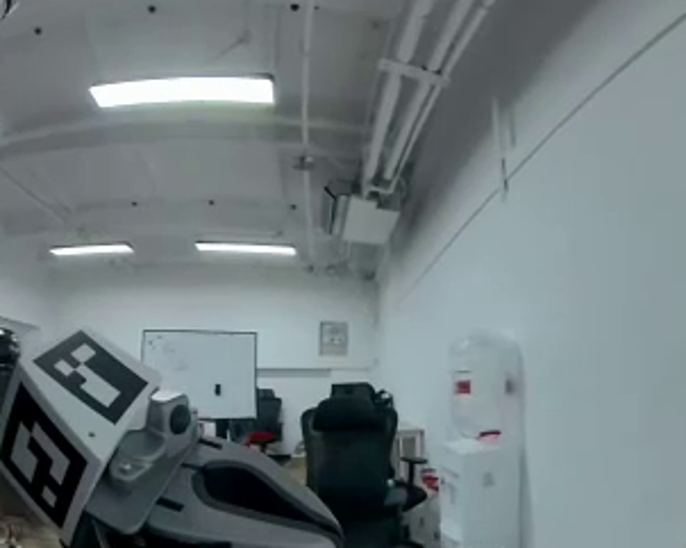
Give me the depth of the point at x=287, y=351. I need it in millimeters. 5313 millimeters, roughly.
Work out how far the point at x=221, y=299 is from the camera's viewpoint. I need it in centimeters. Looks like 548.1 centimeters.
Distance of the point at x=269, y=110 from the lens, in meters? Estimated at 3.303 meters.
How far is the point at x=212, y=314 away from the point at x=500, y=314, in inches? Roughly 186.8 inches in a straight line.
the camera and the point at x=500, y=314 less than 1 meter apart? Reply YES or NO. NO
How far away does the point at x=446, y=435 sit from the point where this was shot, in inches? About 84.4 inches.
